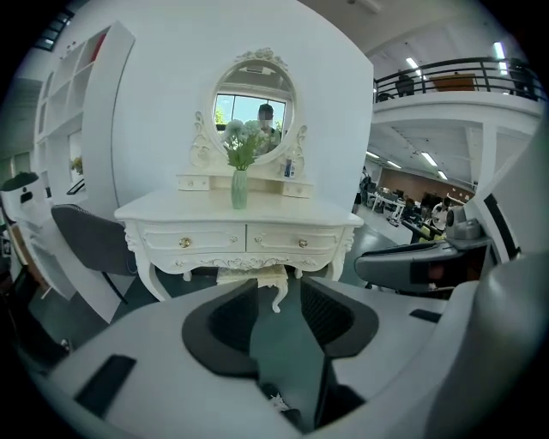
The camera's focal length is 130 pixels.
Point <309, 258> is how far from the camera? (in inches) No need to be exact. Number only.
20

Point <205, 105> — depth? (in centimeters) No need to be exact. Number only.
49

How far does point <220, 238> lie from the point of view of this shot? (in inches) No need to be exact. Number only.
16

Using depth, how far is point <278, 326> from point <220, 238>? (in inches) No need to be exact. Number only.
31

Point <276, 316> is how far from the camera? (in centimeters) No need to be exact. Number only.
80

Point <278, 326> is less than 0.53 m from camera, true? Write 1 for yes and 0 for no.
0

